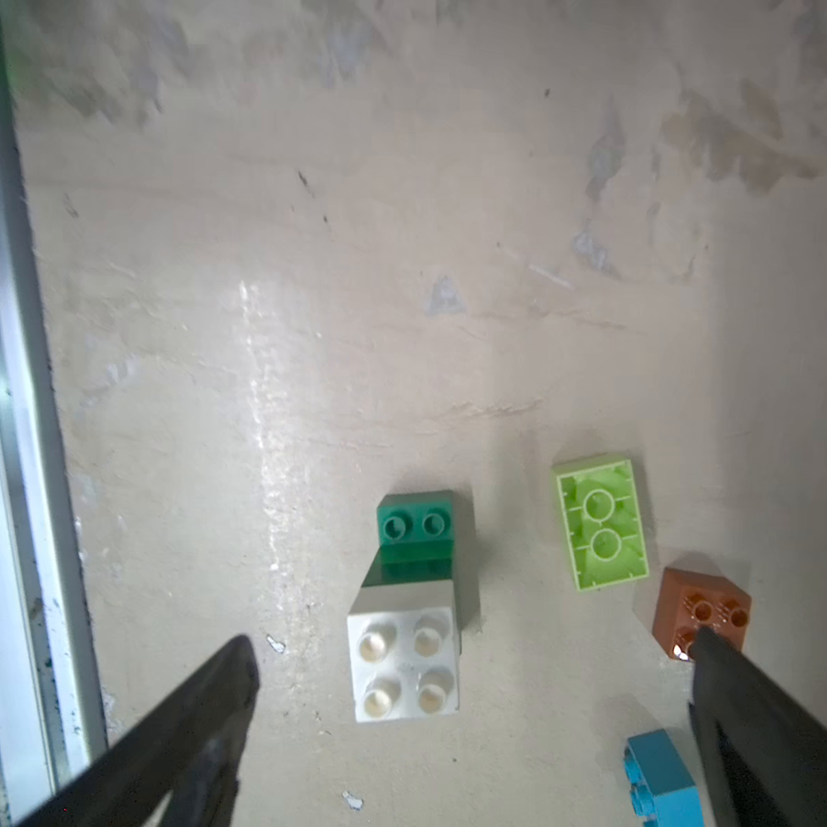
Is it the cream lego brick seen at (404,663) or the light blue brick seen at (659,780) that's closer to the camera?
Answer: The cream lego brick.
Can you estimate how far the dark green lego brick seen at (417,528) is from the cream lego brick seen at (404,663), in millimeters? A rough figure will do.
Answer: Roughly 61 mm.
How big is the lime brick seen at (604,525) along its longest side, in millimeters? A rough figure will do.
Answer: Roughly 53 mm.
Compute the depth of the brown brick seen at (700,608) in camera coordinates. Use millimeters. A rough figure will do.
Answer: Roughly 203 mm.
